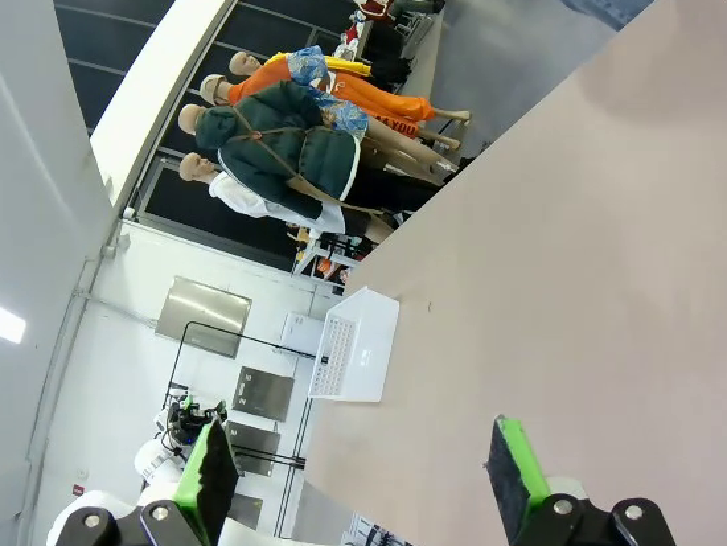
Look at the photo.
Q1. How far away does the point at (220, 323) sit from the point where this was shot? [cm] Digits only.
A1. 409.4

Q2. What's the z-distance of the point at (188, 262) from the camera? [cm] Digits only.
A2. 414.9

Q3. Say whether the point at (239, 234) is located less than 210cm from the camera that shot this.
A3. No

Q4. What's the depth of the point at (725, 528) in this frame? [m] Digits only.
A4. 0.209

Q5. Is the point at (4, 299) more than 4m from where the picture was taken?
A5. No

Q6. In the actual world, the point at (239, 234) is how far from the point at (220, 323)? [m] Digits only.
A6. 0.858

